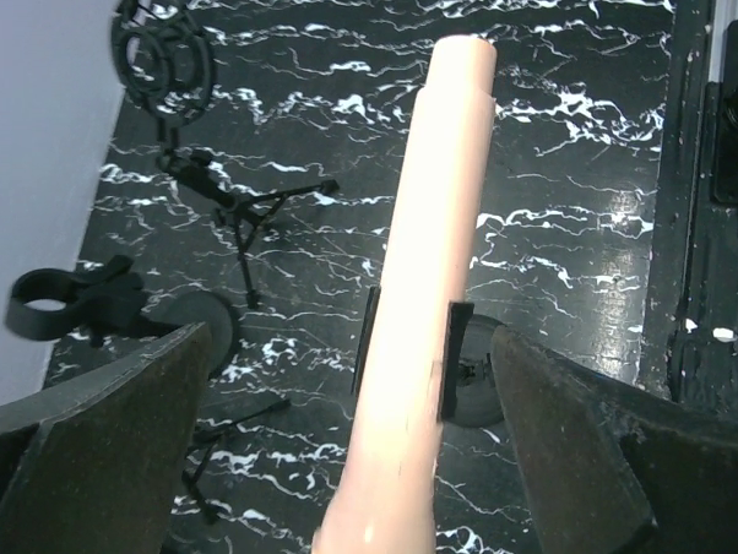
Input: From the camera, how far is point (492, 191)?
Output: It's about 0.537 m away.
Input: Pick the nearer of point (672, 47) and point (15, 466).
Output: I'd say point (15, 466).
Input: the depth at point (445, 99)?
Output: Looks like 0.179 m.
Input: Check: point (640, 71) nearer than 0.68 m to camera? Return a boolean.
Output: true
